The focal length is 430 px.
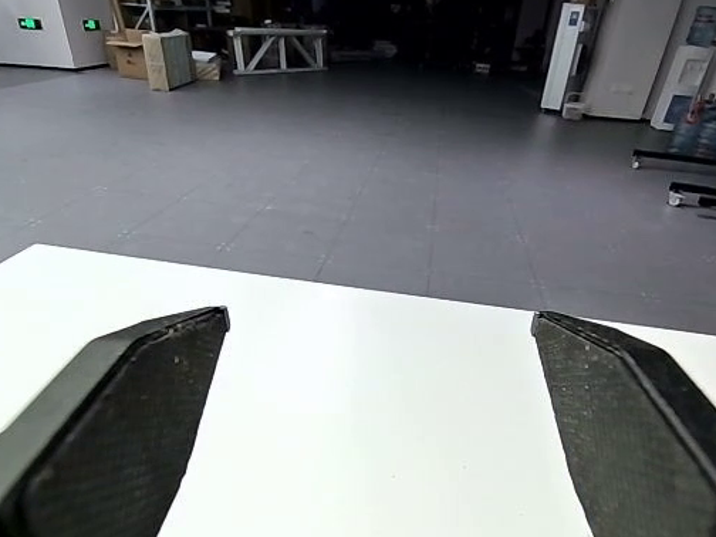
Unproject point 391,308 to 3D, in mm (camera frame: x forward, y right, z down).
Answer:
(455, 36, 43)

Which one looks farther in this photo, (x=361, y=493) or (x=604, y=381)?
(x=361, y=493)

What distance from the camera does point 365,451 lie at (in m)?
0.31

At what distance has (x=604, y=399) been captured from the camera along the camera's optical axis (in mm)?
67

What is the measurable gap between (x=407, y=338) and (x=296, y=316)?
0.381 ft

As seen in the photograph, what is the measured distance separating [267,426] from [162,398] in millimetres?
274

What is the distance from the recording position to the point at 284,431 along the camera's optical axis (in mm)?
323

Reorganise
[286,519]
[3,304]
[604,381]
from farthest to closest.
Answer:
[3,304] → [286,519] → [604,381]

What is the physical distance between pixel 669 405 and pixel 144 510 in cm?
7.8

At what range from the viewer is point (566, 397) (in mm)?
80

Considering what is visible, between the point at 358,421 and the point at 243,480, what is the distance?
90 millimetres

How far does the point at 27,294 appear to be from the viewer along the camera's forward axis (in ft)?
1.55

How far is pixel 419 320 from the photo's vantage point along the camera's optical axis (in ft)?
1.44

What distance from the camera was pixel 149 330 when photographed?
7.4 centimetres

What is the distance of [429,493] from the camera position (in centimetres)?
27.9

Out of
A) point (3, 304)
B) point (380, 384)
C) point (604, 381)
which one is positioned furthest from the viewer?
point (3, 304)

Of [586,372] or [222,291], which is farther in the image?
[222,291]

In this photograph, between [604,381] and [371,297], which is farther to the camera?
[371,297]

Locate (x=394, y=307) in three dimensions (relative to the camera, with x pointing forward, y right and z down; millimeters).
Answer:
(458, 39, 42)

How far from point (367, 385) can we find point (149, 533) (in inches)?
11.88

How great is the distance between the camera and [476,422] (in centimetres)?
32.9

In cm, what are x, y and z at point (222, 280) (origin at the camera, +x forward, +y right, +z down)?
(49.8, -15.1, 1.4)
